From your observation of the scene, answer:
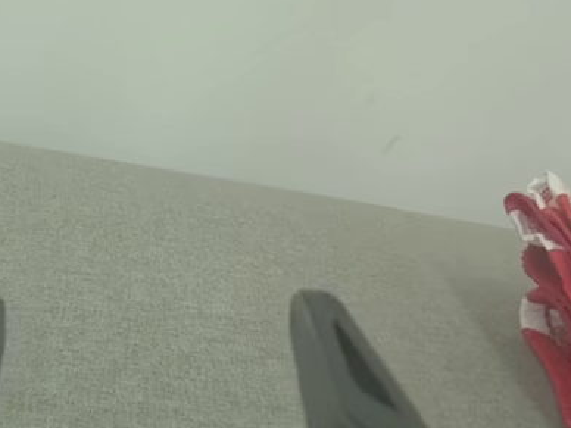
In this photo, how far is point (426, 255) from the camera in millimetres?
441

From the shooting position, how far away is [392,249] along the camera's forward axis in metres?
0.435

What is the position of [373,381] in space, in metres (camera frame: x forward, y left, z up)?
(0.091, -0.011, -0.021)

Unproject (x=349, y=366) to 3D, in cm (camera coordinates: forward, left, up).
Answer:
(9.3, -0.8, -2.0)

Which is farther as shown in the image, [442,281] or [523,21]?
[523,21]

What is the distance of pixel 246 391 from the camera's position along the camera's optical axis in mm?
271

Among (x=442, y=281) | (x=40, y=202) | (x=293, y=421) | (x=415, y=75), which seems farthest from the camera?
(x=415, y=75)

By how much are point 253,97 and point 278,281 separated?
0.327 m

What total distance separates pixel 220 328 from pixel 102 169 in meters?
0.179

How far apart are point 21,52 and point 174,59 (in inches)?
5.12

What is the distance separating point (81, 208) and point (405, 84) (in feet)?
1.253

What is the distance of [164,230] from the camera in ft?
1.234

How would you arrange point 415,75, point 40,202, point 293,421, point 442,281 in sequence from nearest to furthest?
point 293,421, point 40,202, point 442,281, point 415,75

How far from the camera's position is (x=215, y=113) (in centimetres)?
65.0

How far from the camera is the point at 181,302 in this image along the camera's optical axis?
314 millimetres

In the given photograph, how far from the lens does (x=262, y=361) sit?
0.959 ft

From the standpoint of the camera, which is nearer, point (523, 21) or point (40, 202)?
point (40, 202)

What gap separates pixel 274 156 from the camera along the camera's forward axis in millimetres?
678

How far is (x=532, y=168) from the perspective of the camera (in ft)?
2.411

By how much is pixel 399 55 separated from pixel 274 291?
1.240 ft

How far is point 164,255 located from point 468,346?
0.149 m

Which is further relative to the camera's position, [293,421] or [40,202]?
[40,202]

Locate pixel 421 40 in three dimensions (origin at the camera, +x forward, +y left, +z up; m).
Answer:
(0.664, -0.112, 0.146)
